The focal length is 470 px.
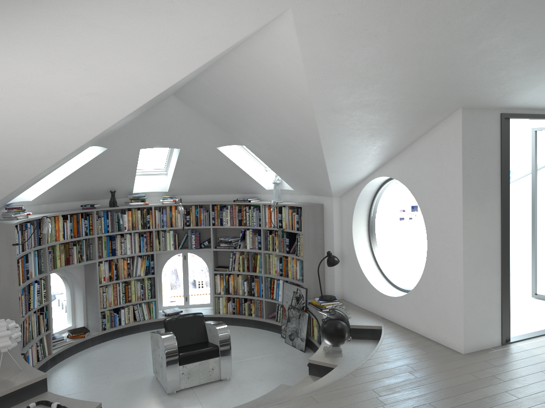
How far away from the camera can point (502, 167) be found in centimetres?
482

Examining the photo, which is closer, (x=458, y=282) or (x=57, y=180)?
(x=458, y=282)

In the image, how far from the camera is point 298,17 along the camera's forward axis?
2900mm

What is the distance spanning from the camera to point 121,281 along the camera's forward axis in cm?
757

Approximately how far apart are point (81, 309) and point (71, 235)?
1330mm

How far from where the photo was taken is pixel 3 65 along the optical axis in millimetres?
2807

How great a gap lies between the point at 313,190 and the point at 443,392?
138 inches

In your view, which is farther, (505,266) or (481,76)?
(505,266)

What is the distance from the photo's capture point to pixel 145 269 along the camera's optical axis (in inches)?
302

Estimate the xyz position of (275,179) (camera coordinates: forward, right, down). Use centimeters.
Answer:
(737, 5, -17)

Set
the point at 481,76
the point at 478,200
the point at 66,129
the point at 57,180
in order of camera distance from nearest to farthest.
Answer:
the point at 66,129 < the point at 481,76 < the point at 478,200 < the point at 57,180

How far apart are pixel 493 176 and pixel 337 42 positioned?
2.54m

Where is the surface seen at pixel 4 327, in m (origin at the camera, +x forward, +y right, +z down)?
(4.46, -2.53, 1.30)

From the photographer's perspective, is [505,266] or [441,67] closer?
[441,67]

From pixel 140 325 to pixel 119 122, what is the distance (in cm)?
452

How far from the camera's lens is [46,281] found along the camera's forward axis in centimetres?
629

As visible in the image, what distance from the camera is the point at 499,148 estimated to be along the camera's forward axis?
4.81m

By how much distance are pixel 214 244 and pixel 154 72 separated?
510 cm

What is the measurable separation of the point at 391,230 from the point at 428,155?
19128 millimetres

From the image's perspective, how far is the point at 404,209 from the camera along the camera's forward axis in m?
32.9

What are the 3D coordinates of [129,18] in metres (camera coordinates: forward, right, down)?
(2.64, -0.80, -0.96)

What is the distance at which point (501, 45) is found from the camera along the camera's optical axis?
365 centimetres

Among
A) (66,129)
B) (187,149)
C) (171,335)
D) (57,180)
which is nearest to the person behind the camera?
(66,129)
